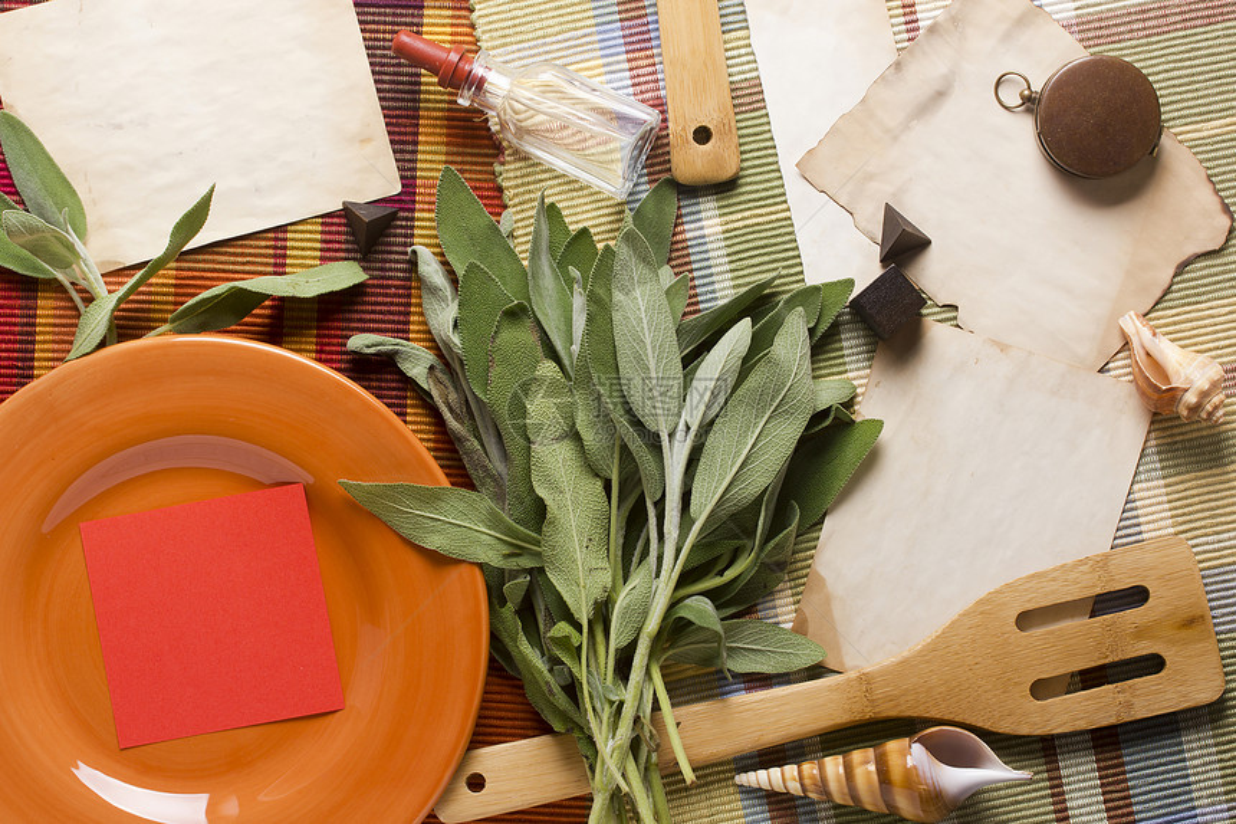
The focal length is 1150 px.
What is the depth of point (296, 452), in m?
0.42
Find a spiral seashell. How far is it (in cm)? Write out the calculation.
Pixel: (896, 775)
Opposite edges: (740, 784), (1028, 772)
Size in pixels = √((1028 − 740)² + (784 − 772)²) = 288 px
Actual size ≈ 10.6 cm
Depth = focal length × actual size / size in pixels = 1150 × 10.6 / 288 = 42.3 cm
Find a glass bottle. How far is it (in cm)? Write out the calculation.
Pixel: (546, 112)
Opposite edges: (394, 40), (644, 156)
Size in pixels = √((644 − 394)² + (156 − 40)²) = 276 px
Actual size ≈ 10.6 cm
Depth = focal length × actual size / size in pixels = 1150 × 10.6 / 276 = 44.2 cm
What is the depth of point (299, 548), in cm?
42.7
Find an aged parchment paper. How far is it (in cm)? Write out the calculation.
Pixel: (965, 486)
Opposite edges: (804, 633), (1088, 371)
Size in pixels = √((1088 − 804)² + (633 − 371)²) = 386 px
Actual size ≈ 15.1 cm
Depth = focal length × actual size / size in pixels = 1150 × 15.1 / 386 = 45.0 cm
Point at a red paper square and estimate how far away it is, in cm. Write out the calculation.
Pixel: (213, 614)
Opposite edges: (86, 565), (337, 666)
Size in pixels = √((337 − 86)² + (666 − 565)²) = 271 px
Actual size ≈ 10.0 cm
Depth = focal length × actual size / size in pixels = 1150 × 10.0 / 271 = 42.4 cm
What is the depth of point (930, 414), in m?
0.45
